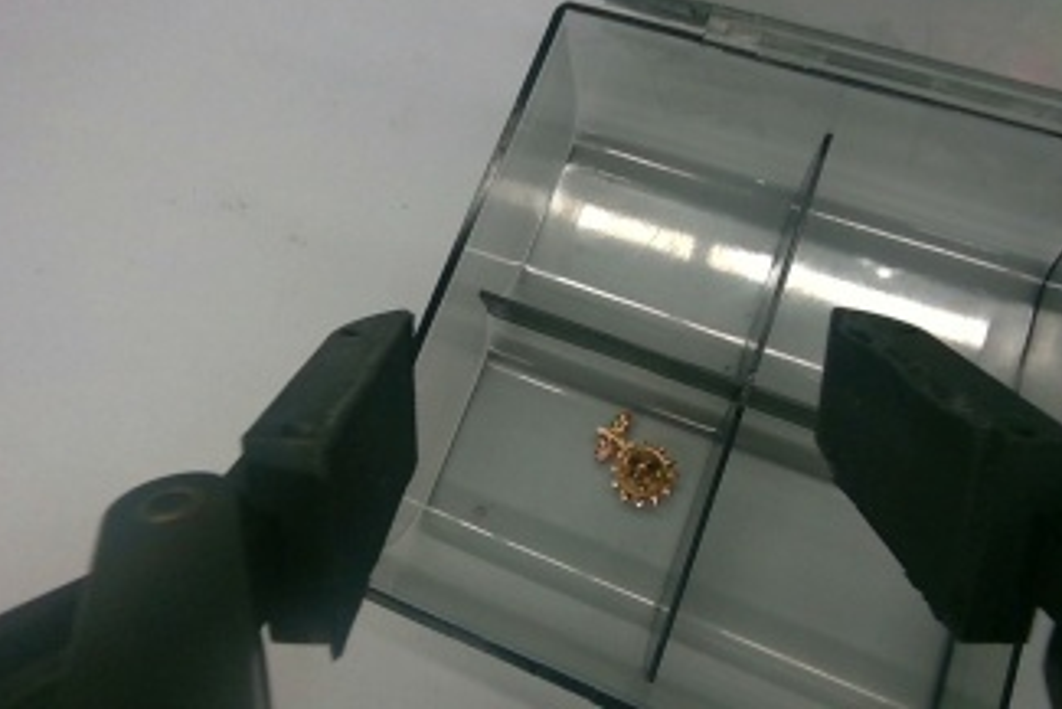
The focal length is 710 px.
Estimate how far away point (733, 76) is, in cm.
14.5
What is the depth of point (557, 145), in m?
0.170
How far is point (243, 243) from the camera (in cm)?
19.0
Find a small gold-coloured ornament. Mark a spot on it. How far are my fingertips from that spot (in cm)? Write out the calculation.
Where the fingertips would meet: pixel (610, 357), depth ~ 11.2 cm
Small gold-coloured ornament: pixel (645, 472), depth ~ 16.0 cm
Forward = object depth - fingertip depth = 16.0 - 11.2 = 4.8 cm
Right of the fingertips ~ 1.2 cm
Down from the fingertips ~ 2.9 cm
Distance = sqrt(forward**2 + right**2 + down**2) = sqrt(4.8**2 + 1.2**2 + 2.9**2) = 5.7 cm
